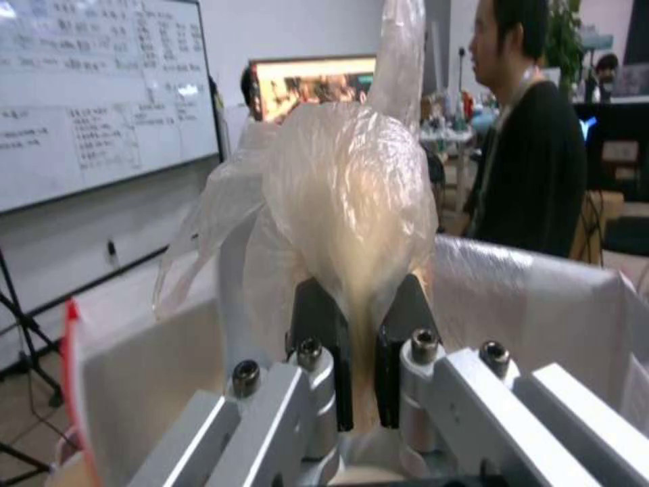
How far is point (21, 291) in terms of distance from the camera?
2003 mm

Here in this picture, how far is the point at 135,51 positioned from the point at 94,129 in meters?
0.488

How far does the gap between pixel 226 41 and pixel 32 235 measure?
71.12 inches

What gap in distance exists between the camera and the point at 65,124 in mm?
1894

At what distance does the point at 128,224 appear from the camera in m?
2.486

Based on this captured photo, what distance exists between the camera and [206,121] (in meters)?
2.721

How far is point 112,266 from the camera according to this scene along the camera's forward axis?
242.7cm

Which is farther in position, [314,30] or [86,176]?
[314,30]

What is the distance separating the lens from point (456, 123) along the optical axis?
2.657 meters

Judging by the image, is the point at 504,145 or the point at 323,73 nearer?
the point at 504,145

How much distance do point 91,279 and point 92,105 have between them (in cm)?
91.7

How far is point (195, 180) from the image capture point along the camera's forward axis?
2.946 meters

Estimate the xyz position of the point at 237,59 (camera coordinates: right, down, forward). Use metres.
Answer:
(-0.791, -1.274, 2.969)

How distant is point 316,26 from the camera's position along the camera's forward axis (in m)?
3.756

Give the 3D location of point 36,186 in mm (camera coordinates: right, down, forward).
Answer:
(-1622, -256, 1825)

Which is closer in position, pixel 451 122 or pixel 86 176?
pixel 86 176

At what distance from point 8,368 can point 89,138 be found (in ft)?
3.648

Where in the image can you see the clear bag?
(352, 195)
